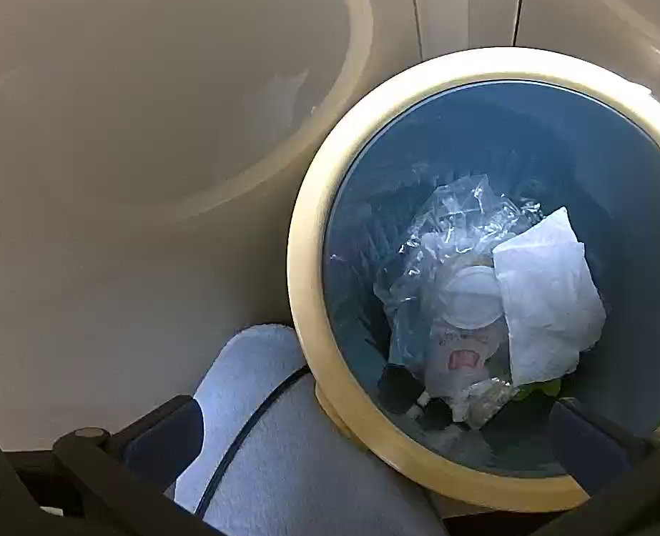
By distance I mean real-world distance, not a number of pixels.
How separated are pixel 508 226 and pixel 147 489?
33.9 centimetres

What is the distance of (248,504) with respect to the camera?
222mm

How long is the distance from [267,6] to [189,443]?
199mm

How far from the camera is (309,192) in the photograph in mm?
296

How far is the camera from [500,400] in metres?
0.43

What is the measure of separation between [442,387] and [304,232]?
0.756 ft

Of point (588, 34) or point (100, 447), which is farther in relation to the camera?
point (588, 34)

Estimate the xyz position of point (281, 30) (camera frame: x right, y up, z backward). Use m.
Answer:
(-0.027, 0.121, -0.252)

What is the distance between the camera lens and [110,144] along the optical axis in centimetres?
20.4

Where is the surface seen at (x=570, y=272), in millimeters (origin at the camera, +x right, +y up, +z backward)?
(176, -3, -361)

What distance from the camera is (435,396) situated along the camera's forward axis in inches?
18.16

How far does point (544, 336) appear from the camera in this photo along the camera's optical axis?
383mm

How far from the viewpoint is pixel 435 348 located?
16.89 inches

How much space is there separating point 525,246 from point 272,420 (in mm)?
216

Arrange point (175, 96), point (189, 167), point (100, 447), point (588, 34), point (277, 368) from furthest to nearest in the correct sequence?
point (588, 34) > point (277, 368) > point (189, 167) > point (175, 96) > point (100, 447)

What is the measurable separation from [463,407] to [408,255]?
15.3cm

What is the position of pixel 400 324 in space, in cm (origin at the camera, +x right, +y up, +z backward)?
(5.8, -4.6, -43.4)

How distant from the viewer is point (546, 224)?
355 millimetres

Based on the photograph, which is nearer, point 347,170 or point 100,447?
point 100,447

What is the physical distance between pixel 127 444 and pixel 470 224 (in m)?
0.32

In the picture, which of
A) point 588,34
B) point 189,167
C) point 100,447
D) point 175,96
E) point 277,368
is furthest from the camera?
point 588,34

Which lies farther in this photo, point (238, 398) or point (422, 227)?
point (422, 227)

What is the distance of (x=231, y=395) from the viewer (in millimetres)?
282
